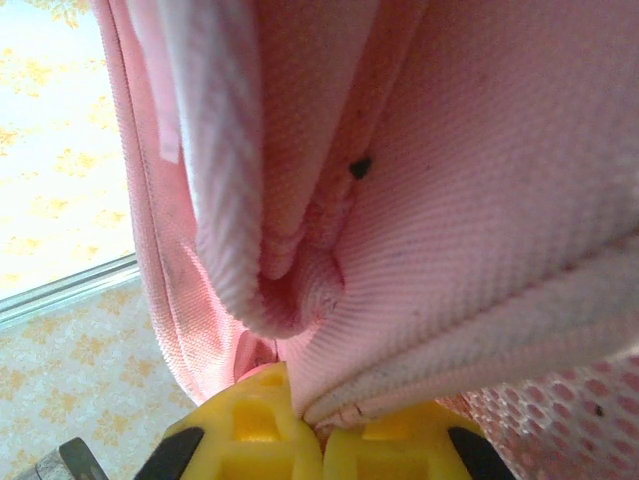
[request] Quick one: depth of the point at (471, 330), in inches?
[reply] 1.9 inches.
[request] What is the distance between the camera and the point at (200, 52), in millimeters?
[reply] 43 millimeters.
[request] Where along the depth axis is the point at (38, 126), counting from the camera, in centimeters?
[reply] 44.4 centimeters.
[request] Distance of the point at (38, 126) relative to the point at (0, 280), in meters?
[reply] 0.338 meters.
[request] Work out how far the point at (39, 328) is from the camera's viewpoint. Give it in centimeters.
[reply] 68.7 centimeters.
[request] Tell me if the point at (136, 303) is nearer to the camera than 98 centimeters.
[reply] Yes.
